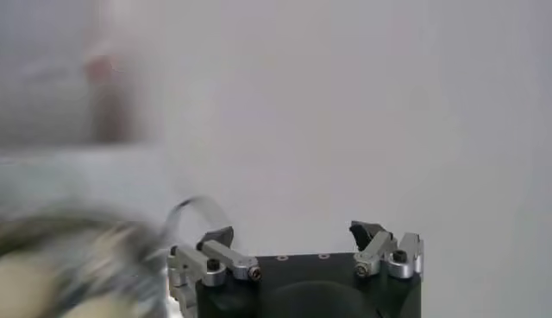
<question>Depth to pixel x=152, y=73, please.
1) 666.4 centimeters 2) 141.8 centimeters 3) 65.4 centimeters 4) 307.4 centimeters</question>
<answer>3</answer>
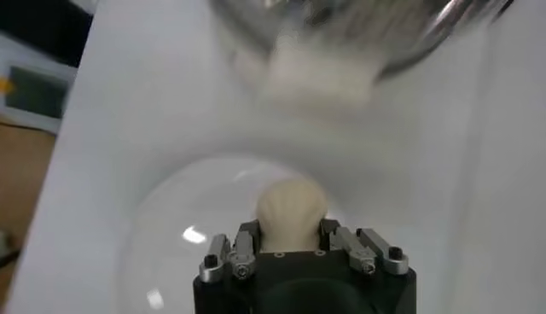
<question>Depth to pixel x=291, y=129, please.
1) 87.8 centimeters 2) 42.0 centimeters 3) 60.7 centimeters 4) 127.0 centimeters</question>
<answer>2</answer>
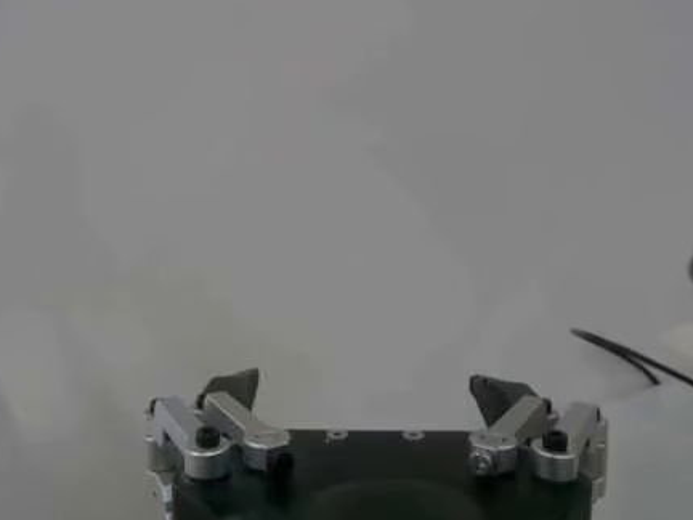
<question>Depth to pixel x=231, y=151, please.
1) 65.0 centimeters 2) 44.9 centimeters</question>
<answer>1</answer>
